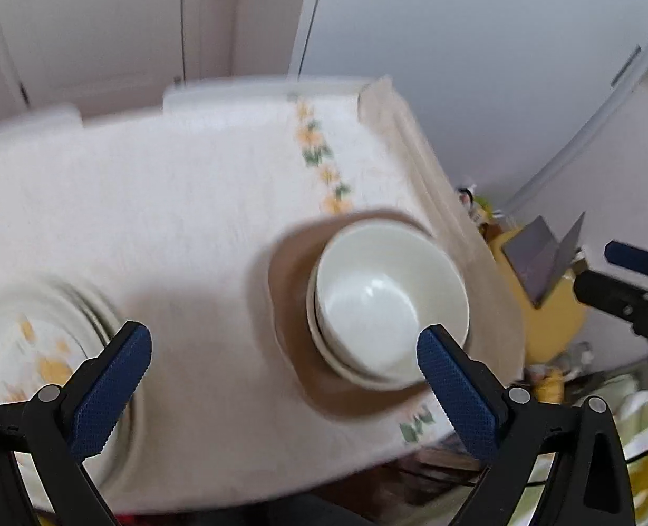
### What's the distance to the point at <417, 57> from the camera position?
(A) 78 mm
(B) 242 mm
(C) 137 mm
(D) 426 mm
D

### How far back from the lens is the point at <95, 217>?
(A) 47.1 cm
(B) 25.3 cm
B

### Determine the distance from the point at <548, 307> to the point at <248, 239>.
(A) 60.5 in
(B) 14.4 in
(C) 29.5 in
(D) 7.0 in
C

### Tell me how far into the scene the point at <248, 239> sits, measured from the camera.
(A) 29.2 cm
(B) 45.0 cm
A

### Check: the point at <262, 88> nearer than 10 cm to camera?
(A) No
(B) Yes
A

